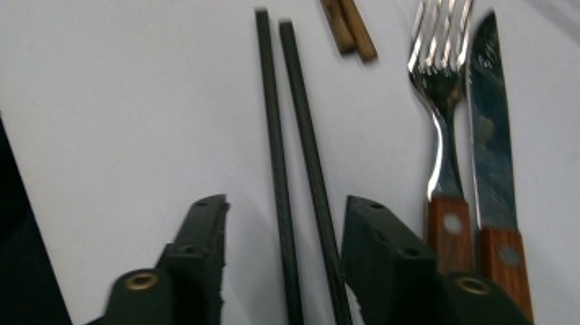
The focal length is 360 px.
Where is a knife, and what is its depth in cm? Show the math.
Pixel: (494, 133)
Opposite edges: (474, 173), (511, 169)
Span in the image = sqrt((511 - 474)**2 + (173 - 169)**2) = 37 px
Actual span ~ 1.4 cm
Depth = focal length * actual span / span in the image = 360 * 1.4 / 37 = 13.6 cm
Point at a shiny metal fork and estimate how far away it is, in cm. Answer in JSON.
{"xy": [437, 106], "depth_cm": 14.3}
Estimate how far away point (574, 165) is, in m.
0.133
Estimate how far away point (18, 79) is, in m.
0.163
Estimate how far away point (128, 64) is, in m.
0.163
